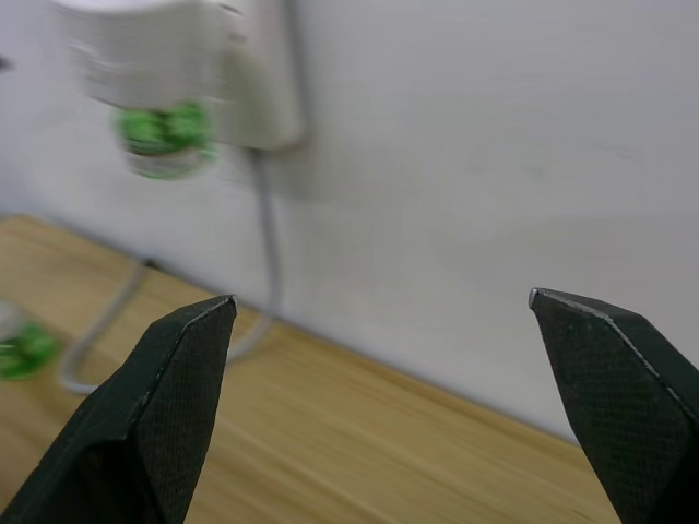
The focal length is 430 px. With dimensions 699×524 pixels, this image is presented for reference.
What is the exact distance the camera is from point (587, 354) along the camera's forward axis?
0.080 meters

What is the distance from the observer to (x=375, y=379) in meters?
0.322

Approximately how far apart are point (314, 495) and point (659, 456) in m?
0.233

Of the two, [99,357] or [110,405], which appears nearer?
[110,405]

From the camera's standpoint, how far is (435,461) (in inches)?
10.59

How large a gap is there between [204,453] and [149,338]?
0.025 metres

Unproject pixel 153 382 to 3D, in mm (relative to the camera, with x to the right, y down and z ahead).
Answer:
(-29, 18, 63)

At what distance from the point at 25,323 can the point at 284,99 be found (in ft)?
1.082

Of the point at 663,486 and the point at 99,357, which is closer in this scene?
the point at 663,486

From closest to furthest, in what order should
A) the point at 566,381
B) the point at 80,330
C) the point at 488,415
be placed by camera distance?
the point at 566,381
the point at 488,415
the point at 80,330

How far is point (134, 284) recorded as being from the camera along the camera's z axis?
16.92 inches

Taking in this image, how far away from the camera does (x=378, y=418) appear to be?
0.968 ft

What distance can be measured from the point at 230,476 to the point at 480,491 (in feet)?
0.502

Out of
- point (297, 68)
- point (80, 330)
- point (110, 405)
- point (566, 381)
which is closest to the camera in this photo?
point (110, 405)

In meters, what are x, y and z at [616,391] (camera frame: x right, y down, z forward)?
(0.045, 0.021, 0.071)

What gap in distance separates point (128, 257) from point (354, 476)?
1.170 ft

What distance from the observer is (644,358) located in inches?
2.61

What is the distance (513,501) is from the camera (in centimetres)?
24.6

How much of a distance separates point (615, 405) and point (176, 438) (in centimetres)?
7.3

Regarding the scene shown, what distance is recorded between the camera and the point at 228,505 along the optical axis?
252 mm

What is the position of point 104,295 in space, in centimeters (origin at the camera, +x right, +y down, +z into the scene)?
(-24.3, 3.0, 41.7)

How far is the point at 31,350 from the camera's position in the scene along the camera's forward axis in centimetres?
35.9

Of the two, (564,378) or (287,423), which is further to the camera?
(287,423)
